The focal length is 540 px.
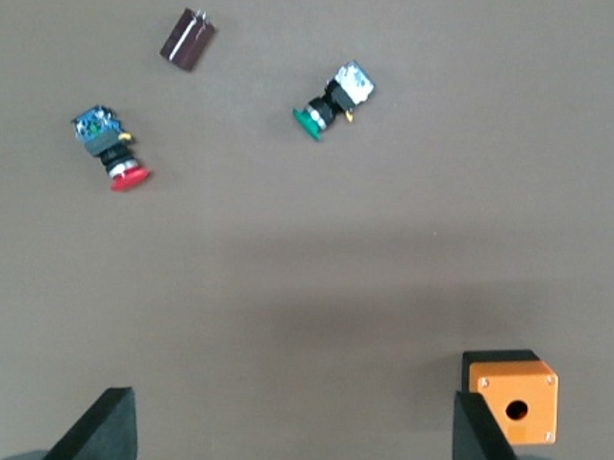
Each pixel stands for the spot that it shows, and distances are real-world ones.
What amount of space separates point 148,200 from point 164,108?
3.73 inches

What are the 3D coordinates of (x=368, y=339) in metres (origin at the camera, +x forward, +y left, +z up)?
(0.575, -0.066, -0.115)

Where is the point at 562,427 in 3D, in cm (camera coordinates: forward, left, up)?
(58.4, -28.0, -21.6)

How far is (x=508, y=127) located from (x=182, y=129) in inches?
12.86

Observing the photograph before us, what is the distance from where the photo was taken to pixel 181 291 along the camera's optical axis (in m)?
0.57

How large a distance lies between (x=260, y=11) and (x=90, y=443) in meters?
0.47

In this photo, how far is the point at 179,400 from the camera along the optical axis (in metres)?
0.60

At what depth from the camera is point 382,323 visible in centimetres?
57.2

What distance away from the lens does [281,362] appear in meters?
0.58

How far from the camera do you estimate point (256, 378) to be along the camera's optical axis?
58.8 cm

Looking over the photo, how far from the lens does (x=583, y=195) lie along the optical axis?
1.764 ft

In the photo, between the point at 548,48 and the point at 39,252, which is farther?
the point at 39,252

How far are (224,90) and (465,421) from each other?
45.9cm

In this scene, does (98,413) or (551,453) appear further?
(551,453)

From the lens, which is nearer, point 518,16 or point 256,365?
point 518,16

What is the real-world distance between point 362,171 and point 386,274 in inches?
4.35

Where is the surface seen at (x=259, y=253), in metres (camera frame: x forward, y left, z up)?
(0.564, 0.048, -0.024)

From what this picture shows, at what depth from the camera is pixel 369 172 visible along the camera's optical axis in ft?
1.78

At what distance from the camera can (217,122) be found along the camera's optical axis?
1.778ft

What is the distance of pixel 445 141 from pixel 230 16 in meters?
0.25

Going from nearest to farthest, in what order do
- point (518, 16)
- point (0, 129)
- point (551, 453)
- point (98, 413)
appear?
point (98, 413)
point (518, 16)
point (0, 129)
point (551, 453)

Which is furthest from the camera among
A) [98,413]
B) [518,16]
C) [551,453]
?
[551,453]

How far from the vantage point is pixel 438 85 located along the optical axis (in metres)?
0.53
